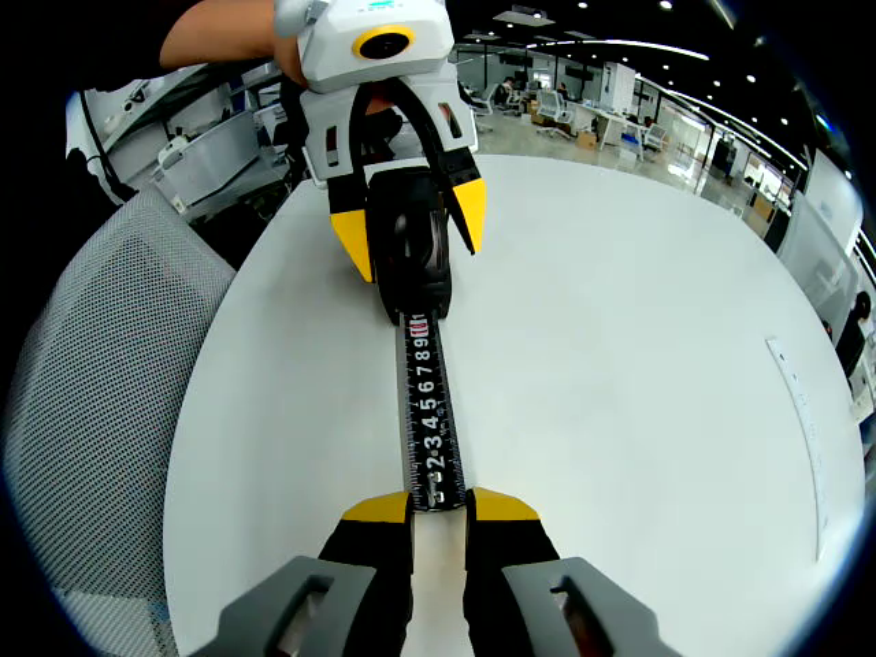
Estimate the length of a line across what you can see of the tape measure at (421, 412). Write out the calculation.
True size ≈ 2.3 cm
Edge pixels: (404, 415), (450, 409)
Size in pixels = √((450 - 404)² + (415 - 409)²) = 46 px
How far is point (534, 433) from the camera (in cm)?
13.8
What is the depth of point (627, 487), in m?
0.115
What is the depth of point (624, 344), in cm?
16.6
